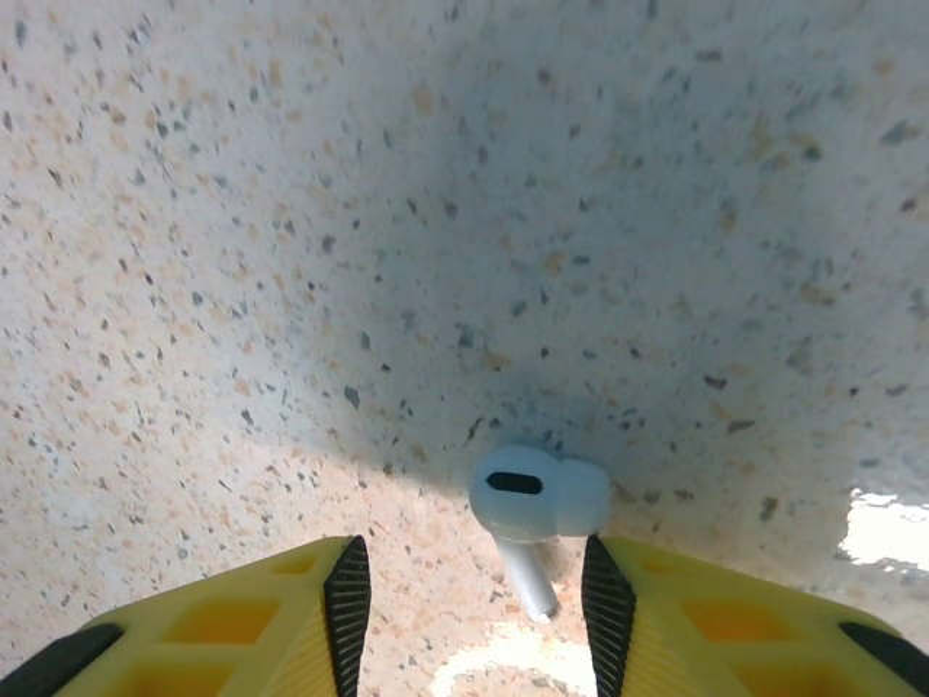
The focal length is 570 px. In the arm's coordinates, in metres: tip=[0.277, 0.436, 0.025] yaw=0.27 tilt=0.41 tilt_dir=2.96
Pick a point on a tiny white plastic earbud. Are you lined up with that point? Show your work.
Tiny white plastic earbud: pixel (536, 501)
Spot straight below the gripper: (490, 540)
Gap right in the picture ≈ 0.008 m
Gap up in the picture ≈ 0.009 m
Picture right, in the arm's axes = (cos(yaw), sin(yaw)) = (cos(0.27), sin(0.27)) = (0.964, 0.267)
Picture up, in the arm's axes = (-sin(yaw), cos(yaw)) = (-0.267, 0.964)
Move = gap right * picture right + gap up * picture up = 0.008 * (0.964, 0.267) + 0.009 * (-0.267, 0.964) = (0.005, 0.011) m
Goal = tip + move = (0.277, 0.436) + (0.005, 0.011) = (0.282, 0.447) m
Distance to move = sqrt(0.005^2 + 0.011^2) = 0.012 m
Lined up (within 0.02 m)? 0.012 < 0.02, so yes
